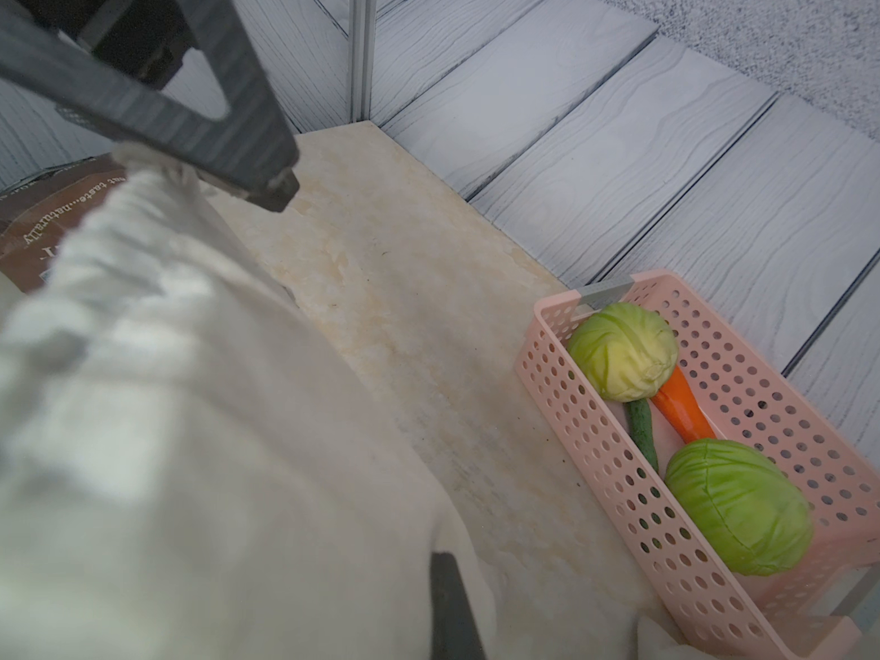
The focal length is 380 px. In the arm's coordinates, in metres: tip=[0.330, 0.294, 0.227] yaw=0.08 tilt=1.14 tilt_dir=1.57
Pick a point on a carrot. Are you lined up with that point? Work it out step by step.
Carrot: pixel (676, 403)
Where the gripper would land if lowered vertically: (366, 630)
Gap right in the image ≈ 0.294 m
Gap up in the image ≈ 0.181 m
Image right, in the arm's axes = (cos(yaw), sin(yaw)) = (cos(0.08), sin(0.08)) = (0.997, 0.080)
Image up, in the arm's axes = (-sin(yaw), cos(yaw)) = (-0.080, 0.997)
Move = gap right × image right + gap up × image up = 0.294 × (0.997, 0.080) + 0.181 × (-0.080, 0.997) = (0.279, 0.204) m
Target = tip + move = (0.330, 0.294) + (0.279, 0.204) = (0.609, 0.498) m
Length of the move = √(0.279² + 0.204²) = 0.346 m
Lined up (within 0.02 m)? 0.346 ≥ 0.02, so no
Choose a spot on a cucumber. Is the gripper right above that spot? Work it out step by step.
Cucumber: pixel (639, 413)
Where the gripper would land if lowered vertically: (366, 630)
Gap right in the image ≈ 0.247 m
Gap up in the image ≈ 0.167 m
Image right, in the arm's axes = (cos(yaw), sin(yaw)) = (cos(0.08), sin(0.08)) = (0.997, 0.080)
Image up, in the arm's axes = (-sin(yaw), cos(yaw)) = (-0.080, 0.997)
Move = gap right × image right + gap up × image up = 0.247 × (0.997, 0.080) + 0.167 × (-0.080, 0.997) = (0.233, 0.186) m
Target = tip + move = (0.330, 0.294) + (0.233, 0.186) = (0.563, 0.480) m
Length of the move = √(0.233² + 0.186²) = 0.298 m
Lined up (within 0.02 m)? 0.298 ≥ 0.02, so no
